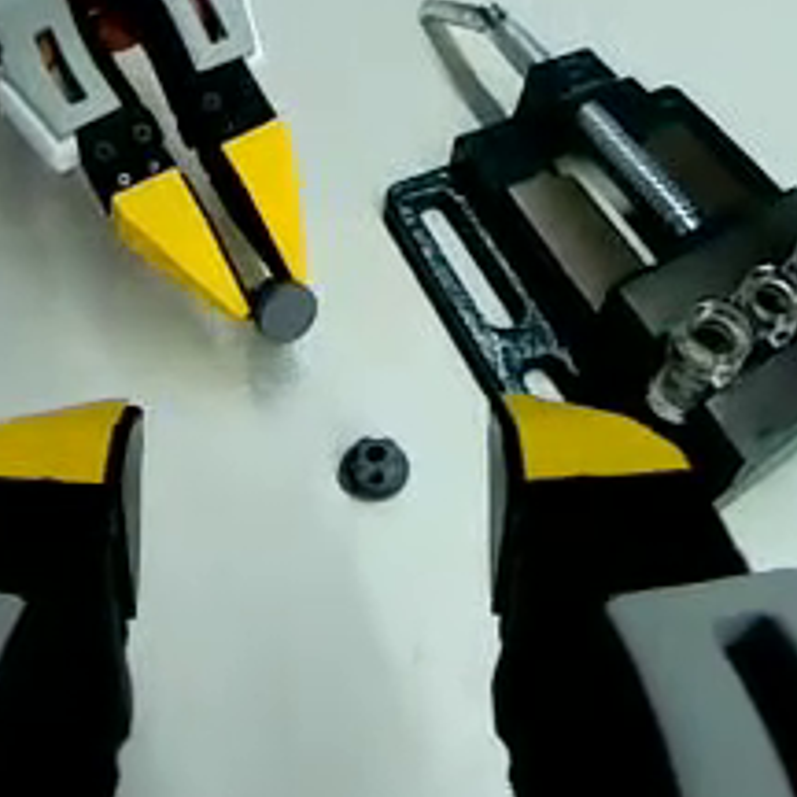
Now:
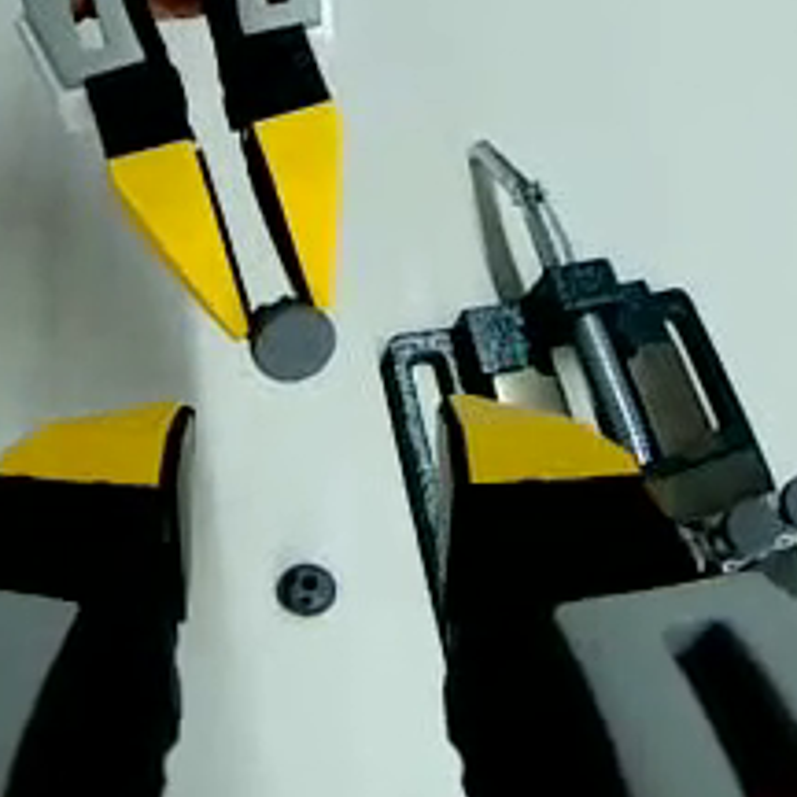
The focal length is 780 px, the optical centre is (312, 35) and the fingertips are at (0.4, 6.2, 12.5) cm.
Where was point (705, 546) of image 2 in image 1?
[795, 281]
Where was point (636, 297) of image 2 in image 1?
[631, 91]
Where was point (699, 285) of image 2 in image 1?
[688, 79]
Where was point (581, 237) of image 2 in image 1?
[552, 43]
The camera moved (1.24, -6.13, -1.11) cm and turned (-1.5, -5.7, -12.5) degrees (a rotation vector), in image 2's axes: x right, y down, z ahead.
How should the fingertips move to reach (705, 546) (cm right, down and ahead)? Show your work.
Same point in image 1: (795, 281)
Lens distortion: too large to triangulate
Estimated depth: about 17.1 cm
Right of the camera: about 11.5 cm
Down from the camera: about 15.0 cm
Offset = (right, down, depth) - fingertips = (11.5, 15.0, 17.1) - (0.4, 6.2, 12.5) = (11.1, 8.8, 4.6) cm
Between the fingers? no
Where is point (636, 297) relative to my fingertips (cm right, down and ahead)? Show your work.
Same point in image 1: (631, 91)
Lens distortion: too large to triangulate
Estimated depth: about 27.9 cm
Right of the camera: about 12.9 cm
Down from the camera: about 10.4 cm
Offset = (right, down, depth) - fingertips = (12.9, 10.4, 27.9) - (0.4, 6.2, 12.5) = (12.5, 4.2, 15.4) cm
Between the fingers? no
